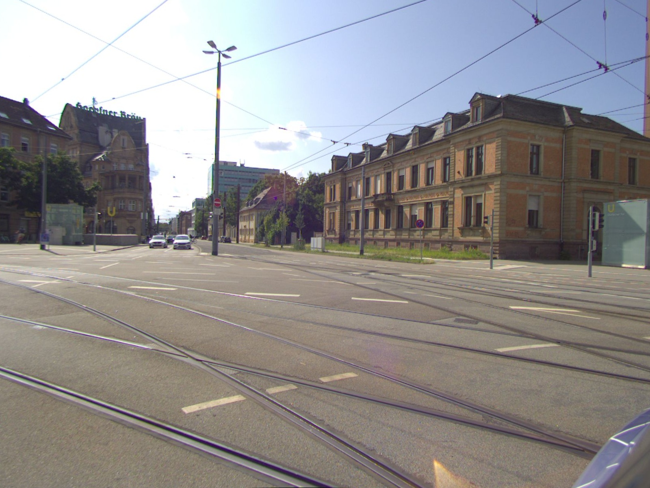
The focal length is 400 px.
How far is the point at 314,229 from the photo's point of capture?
7549 centimetres

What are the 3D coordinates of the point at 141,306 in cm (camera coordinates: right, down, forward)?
(-368, 121, 791)

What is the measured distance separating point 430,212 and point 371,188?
1198 cm

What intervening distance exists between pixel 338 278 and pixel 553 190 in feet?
90.8

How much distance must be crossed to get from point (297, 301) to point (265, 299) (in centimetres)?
78

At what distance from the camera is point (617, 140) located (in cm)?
3671

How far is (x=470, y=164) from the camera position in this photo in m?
36.5

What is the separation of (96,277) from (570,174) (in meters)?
36.4

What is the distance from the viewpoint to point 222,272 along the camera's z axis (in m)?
14.9

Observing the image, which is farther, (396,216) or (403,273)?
(396,216)

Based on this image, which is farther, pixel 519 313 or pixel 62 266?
pixel 62 266

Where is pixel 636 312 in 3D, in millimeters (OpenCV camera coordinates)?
(6647, 1414, 9082)

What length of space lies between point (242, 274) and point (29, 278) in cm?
670

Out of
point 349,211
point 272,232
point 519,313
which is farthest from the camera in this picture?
point 272,232

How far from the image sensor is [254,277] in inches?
531

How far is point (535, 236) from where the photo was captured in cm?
3411

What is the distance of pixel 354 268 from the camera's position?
790 inches

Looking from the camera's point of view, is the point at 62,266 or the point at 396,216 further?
the point at 396,216

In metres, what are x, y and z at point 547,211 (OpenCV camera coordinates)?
(18.35, -2.60, 34.65)

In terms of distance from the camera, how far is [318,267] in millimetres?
20054

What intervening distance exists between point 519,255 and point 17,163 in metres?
56.3

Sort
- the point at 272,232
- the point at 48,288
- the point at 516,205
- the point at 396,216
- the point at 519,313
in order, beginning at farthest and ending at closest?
1. the point at 272,232
2. the point at 396,216
3. the point at 516,205
4. the point at 48,288
5. the point at 519,313

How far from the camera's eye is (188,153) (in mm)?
26890
